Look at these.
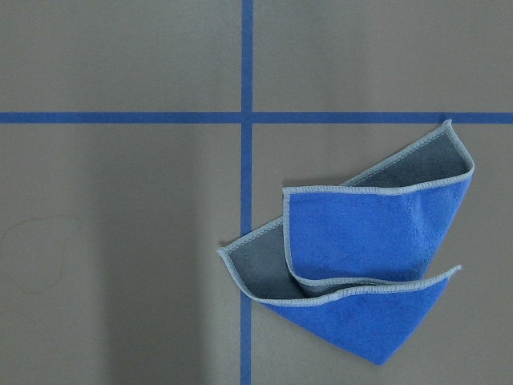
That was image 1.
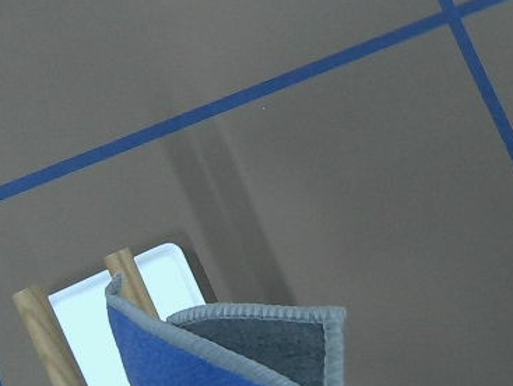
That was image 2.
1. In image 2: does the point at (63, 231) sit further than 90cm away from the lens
no
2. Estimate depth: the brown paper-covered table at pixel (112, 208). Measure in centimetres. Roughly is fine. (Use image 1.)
34cm
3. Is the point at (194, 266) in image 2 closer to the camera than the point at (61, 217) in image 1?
no
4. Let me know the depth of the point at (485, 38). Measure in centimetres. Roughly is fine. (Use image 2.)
48cm
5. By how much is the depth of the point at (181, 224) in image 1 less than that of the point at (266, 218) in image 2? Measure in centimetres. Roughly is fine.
12cm
